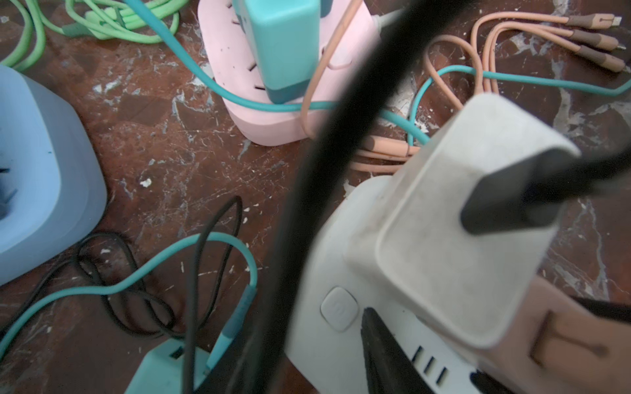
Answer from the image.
the plug @ <563, 341> distance to camera:
0.049 m
further back: point <378, 39> or point <165, 351>:
Point <378, 39>
closer to camera (point <303, 337> vs point <212, 345>):
Point <303, 337>
